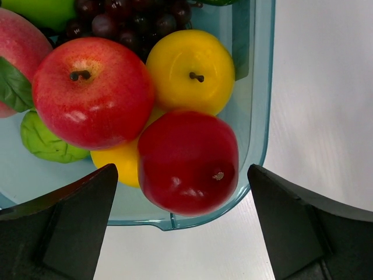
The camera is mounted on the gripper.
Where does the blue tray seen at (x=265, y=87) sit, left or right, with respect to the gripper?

right

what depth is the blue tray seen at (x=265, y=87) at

16.6 centimetres

